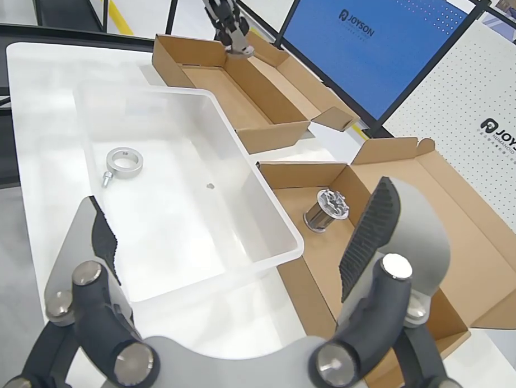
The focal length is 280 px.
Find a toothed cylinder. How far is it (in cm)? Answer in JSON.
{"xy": [325, 208], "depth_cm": 41.9}
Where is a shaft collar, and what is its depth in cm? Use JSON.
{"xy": [124, 164], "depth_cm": 38.9}
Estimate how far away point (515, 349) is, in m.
1.355
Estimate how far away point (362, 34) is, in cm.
212.5
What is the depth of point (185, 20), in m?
2.384
